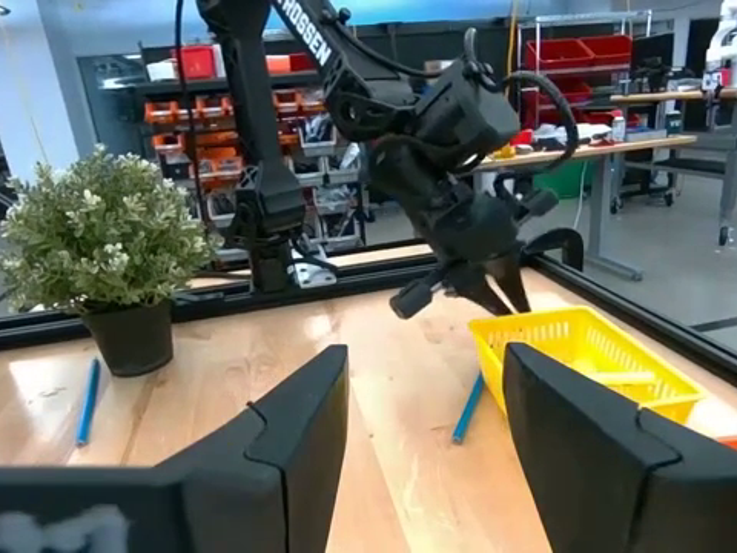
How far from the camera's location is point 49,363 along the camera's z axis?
0.563 metres

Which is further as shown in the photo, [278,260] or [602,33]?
[602,33]

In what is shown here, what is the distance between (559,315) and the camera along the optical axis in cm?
44.1

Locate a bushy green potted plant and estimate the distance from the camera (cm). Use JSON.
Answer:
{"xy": [106, 231], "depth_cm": 44.2}

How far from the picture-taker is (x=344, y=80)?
1.455 ft

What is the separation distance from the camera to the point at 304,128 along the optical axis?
227.7cm

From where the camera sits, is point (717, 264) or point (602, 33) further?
point (602, 33)

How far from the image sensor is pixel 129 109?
4.685 m

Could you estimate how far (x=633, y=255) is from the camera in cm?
321.0

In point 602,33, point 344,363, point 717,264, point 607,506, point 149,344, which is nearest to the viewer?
point 607,506

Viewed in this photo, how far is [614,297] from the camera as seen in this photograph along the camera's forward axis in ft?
1.827

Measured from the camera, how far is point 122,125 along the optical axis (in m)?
4.698

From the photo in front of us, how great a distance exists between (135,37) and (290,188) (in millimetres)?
4916

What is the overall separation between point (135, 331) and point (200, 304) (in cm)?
16.0

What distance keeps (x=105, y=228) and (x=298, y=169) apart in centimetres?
190.3

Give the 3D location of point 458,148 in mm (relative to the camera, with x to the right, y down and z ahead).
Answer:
(74, -105, 405)

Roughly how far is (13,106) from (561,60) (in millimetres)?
5025

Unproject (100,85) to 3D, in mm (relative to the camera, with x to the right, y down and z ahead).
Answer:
(-2489, -1776, 4598)
